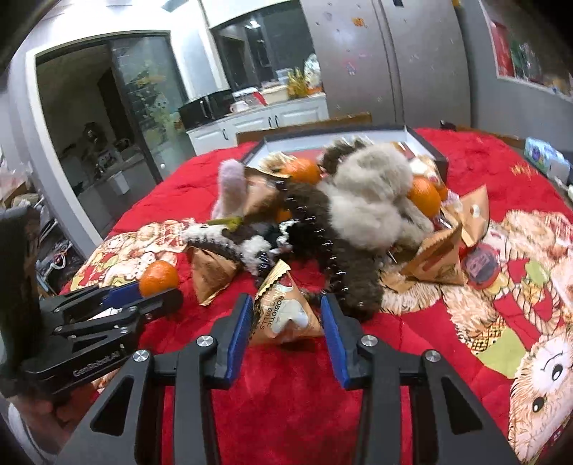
How far is point (293, 316) from where the picture was taken?
Looks like 0.105 meters.
Distance, point (237, 339) to point (293, 316)?
I get 0.035 meters.
Which of these two is further from the camera: point (269, 77), point (211, 165)?
It's point (269, 77).
Please determine whether point (148, 114) is closer to the camera than point (265, 174).
no
Report the depth difference of point (163, 111) with respect to point (237, 339).
My estimate is 1.502 meters.
